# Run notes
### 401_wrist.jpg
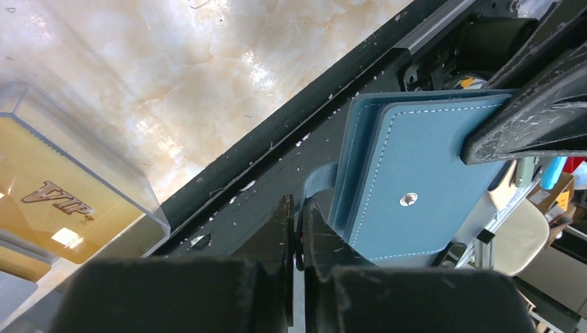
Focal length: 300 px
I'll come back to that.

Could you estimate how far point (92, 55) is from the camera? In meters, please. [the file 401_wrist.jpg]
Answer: approximately 0.165 meters
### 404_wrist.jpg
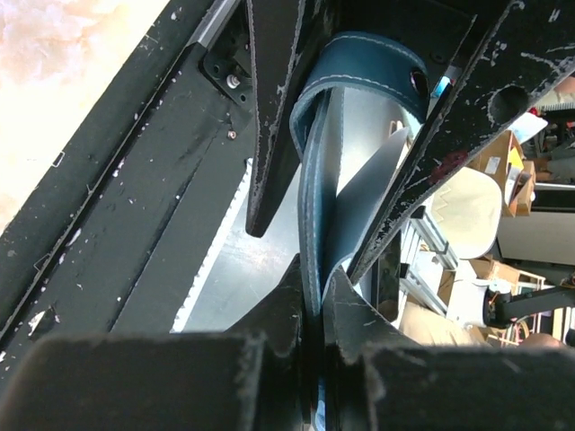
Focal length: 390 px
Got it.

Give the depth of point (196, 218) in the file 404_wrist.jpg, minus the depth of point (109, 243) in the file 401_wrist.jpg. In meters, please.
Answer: 0.197 meters
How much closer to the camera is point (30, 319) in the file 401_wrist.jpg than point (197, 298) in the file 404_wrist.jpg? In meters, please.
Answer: 0.199 meters
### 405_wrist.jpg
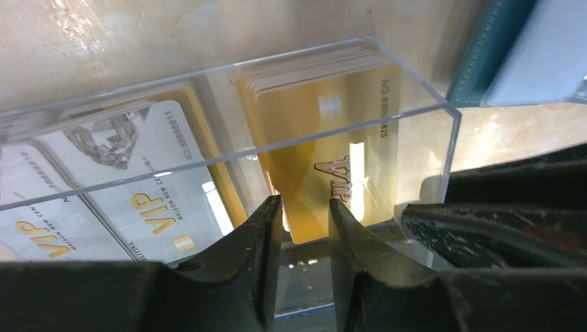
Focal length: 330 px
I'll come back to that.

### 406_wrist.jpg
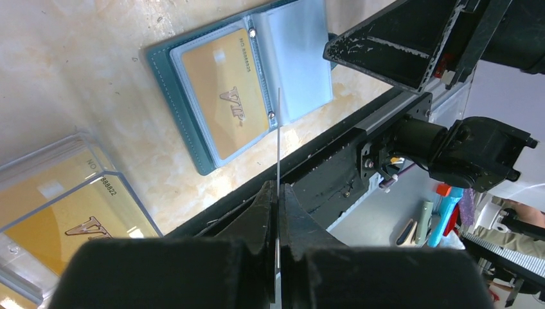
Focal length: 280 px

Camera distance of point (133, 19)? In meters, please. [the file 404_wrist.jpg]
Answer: approximately 0.329 meters
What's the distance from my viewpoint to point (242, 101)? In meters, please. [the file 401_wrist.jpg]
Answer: approximately 0.227 meters
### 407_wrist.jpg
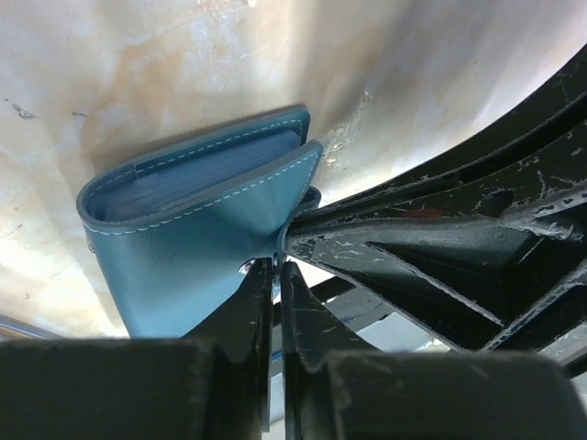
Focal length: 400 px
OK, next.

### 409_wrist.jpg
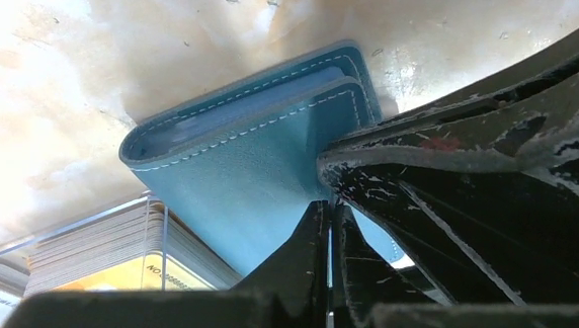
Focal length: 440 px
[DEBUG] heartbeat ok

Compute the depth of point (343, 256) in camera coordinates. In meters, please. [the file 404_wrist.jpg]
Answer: approximately 0.115 meters
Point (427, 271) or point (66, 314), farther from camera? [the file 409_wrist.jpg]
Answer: point (427, 271)
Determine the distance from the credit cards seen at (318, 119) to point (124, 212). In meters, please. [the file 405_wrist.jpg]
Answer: approximately 0.098 meters
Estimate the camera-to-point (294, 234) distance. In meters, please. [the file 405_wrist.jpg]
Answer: approximately 0.163 meters
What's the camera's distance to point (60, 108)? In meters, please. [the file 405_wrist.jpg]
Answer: approximately 0.135 meters
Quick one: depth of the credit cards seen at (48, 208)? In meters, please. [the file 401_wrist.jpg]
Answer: approximately 0.160 meters
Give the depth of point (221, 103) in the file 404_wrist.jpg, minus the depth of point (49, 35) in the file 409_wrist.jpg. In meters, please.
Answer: 0.281 meters
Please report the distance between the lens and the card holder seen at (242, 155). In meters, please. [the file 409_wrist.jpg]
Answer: approximately 0.135 meters
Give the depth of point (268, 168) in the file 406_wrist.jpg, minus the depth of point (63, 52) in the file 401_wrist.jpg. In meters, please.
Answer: 0.127 meters
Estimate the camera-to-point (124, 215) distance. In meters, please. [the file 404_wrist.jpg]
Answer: approximately 0.333 meters
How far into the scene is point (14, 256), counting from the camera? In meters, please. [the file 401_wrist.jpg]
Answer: approximately 0.175 meters
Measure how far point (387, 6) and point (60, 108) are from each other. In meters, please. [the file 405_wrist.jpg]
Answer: approximately 0.139 meters
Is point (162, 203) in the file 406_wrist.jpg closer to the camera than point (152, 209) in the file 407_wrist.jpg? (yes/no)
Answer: no
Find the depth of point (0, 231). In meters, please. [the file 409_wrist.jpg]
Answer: approximately 0.170 meters
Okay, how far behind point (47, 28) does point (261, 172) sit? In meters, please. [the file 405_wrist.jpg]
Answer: approximately 0.052 meters
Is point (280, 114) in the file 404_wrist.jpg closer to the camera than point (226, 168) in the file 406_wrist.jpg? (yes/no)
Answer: yes
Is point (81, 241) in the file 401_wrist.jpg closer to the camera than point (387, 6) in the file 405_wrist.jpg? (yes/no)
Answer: no
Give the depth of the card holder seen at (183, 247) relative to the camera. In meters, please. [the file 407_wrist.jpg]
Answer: approximately 0.122 meters
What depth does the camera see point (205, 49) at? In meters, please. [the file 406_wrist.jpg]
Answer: approximately 0.192 meters
